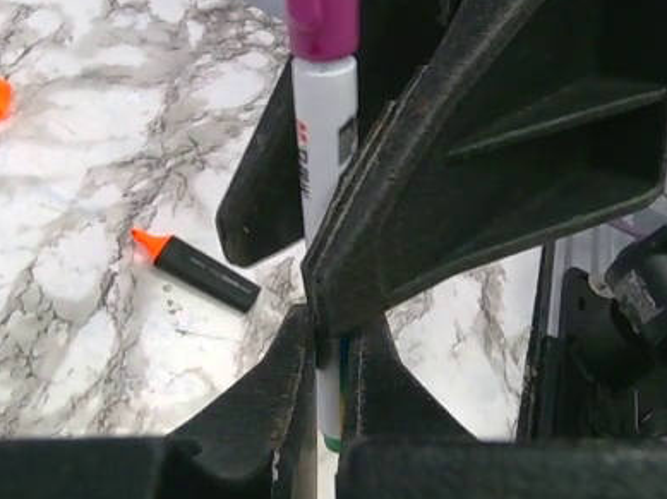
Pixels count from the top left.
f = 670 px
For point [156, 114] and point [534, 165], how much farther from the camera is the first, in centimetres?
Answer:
approx. 44.2 cm
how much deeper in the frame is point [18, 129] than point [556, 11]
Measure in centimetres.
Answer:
approx. 39.6 cm
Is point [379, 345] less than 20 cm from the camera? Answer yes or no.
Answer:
yes
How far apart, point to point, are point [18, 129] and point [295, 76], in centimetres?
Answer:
approx. 47.4 cm
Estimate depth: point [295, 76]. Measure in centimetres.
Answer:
approx. 10.4 cm
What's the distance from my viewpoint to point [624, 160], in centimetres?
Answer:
approx. 13.7 cm
